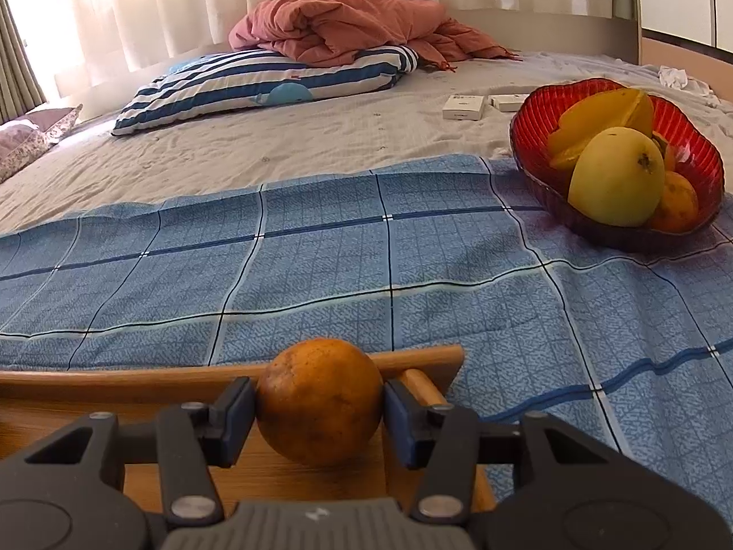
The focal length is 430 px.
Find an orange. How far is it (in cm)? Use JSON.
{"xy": [319, 402], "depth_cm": 12.2}
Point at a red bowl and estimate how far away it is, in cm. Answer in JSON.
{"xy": [537, 117], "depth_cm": 34.5}
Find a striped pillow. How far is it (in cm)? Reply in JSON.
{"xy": [224, 82], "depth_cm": 81.2}
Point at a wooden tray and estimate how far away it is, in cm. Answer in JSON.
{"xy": [32, 404], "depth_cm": 21.8}
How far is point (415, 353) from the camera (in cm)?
19.4
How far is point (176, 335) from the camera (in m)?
0.26
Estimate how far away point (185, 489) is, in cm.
6.1
